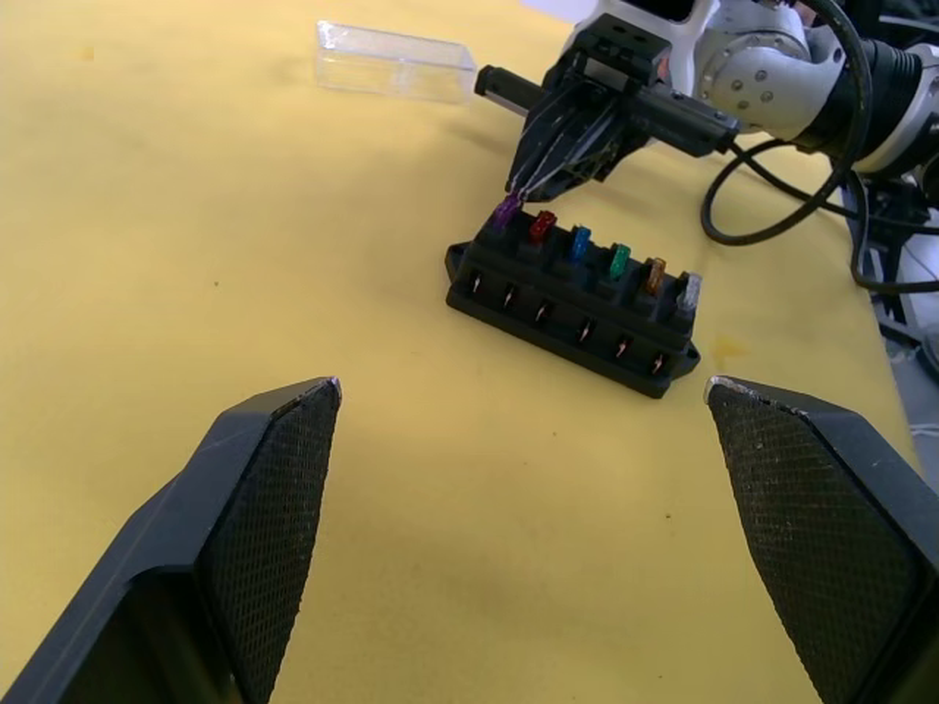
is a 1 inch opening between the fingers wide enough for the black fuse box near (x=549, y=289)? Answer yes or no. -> no
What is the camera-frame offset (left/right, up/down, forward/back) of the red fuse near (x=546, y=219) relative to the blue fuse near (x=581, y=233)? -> 0.6 inches left, then 0.2 inches up, then 0.0 inches back
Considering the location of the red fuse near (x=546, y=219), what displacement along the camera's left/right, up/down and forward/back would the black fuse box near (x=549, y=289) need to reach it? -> 0.0 inches left, then 1.1 inches up, then 0.1 inches forward
